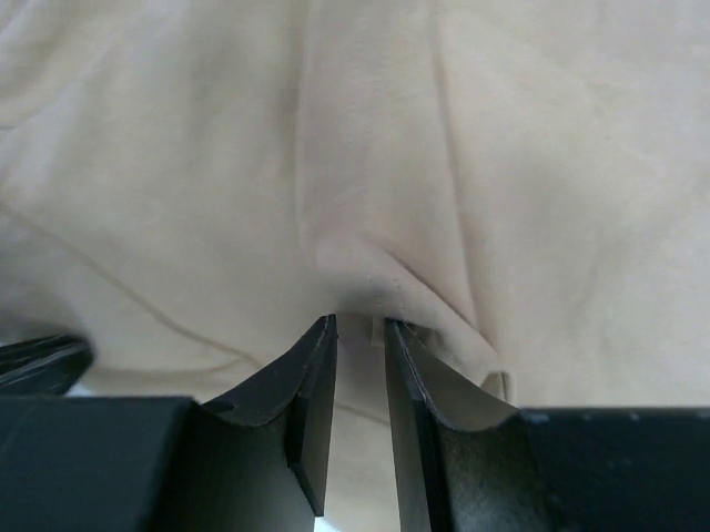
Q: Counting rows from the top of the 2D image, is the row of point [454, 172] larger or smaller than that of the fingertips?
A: Smaller.
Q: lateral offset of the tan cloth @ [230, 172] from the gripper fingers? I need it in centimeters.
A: 4.4 centimeters to the left.
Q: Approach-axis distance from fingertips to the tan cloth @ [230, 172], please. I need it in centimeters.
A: Approx. 3.7 centimeters.
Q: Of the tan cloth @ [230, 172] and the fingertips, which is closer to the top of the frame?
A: The tan cloth @ [230, 172].
